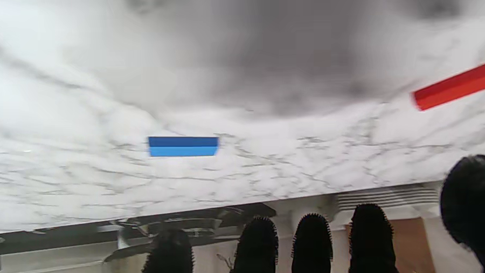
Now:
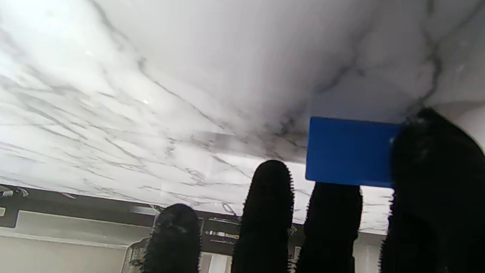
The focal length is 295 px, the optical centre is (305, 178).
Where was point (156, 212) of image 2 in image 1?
[118, 227]
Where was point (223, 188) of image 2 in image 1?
[138, 190]
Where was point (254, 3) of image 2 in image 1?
[31, 106]
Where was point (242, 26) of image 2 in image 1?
[35, 113]
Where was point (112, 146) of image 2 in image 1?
[32, 181]
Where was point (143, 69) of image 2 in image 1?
[10, 137]
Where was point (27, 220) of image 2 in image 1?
[9, 261]
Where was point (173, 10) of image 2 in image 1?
[2, 115]
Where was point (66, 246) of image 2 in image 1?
out of view
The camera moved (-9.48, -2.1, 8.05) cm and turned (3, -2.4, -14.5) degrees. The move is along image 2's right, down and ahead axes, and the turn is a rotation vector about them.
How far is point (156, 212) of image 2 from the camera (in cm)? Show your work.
In image 1: (118, 227)
Lens distortion: small
Corrected for the turn = (118, 227) rotated by (-3, 2.4, 14.5) degrees = (126, 195)
Parallax in x = 126 - 156 = -30 px
Pixels from centre = 126 - 305 = -179 px
Depth = (focal length * move right - pixels from centre * move ahead) / parallax = (295 * (-9.48) - (-179) * 8.05) / (-30) = (-2796.6 - (-1440.95)) / (-30) = -1355.65 / (-30) = 45.2 cm
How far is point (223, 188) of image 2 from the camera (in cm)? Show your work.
In image 1: (138, 190)
Lens distortion: small
Corrected for the turn = (138, 190) rotated by (-3, 2.4, 14.5) degrees = (154, 165)
Parallax in x = 154 - 223 = -69 px
Pixels from centre = 154 - 305 = -151 px
Depth = (focal length * move right - pixels from centre * move ahead) / parallax = (295 * (-9.48) - (-151) * 8.05) / (-69) = (-2796.6 - (-1215.55)) / (-69) = -1581.05 / (-69) = 22.9 cm
